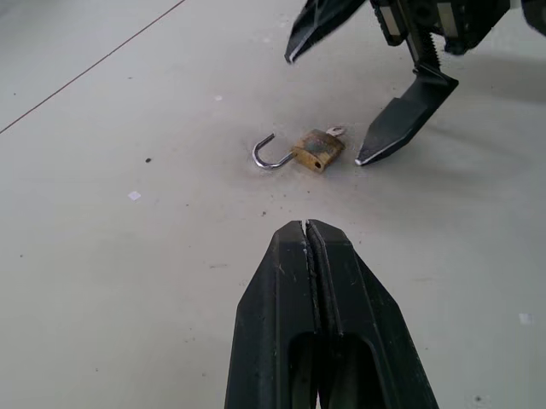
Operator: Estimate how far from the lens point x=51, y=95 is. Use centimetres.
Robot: 22.8 centimetres
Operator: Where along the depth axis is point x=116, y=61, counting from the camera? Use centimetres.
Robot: 25.5 centimetres
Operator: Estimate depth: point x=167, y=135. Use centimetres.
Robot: 20.7 centimetres
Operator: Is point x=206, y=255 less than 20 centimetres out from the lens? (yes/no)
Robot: Yes
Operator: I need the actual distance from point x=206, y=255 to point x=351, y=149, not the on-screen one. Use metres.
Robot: 0.110 metres
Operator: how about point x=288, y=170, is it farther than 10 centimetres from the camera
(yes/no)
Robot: Yes
